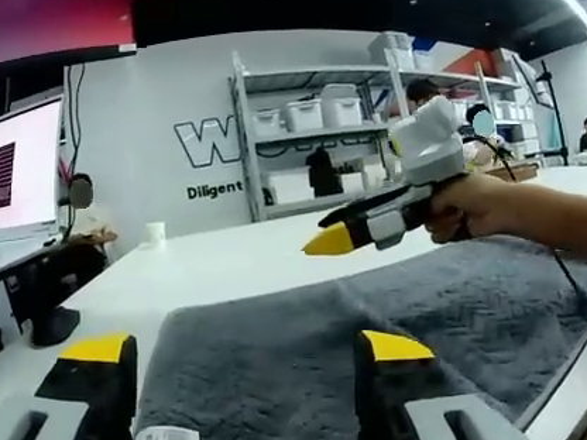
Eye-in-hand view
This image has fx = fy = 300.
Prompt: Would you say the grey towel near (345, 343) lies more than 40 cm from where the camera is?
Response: No

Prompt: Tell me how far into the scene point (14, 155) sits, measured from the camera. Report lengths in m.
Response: Close to 0.327 m.

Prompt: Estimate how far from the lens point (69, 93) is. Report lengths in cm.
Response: About 208.7 cm.

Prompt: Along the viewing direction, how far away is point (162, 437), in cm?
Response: About 13.3 cm.

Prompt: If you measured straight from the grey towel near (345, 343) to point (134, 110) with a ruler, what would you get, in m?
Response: Roughly 2.893 m.

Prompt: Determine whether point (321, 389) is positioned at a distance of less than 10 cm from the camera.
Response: No

